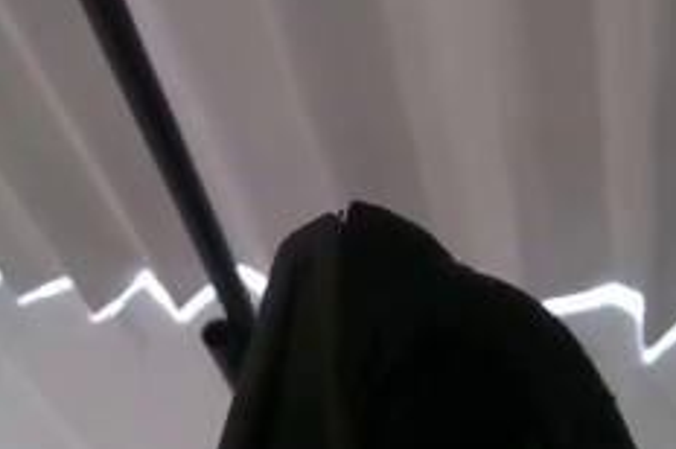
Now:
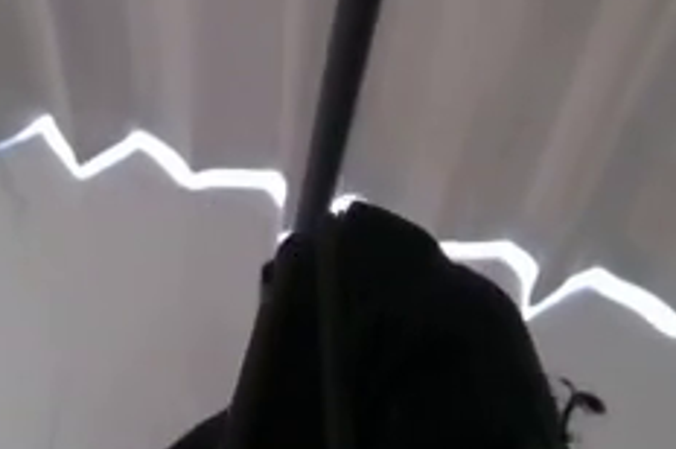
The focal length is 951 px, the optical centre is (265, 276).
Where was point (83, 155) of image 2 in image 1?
[180, 301]
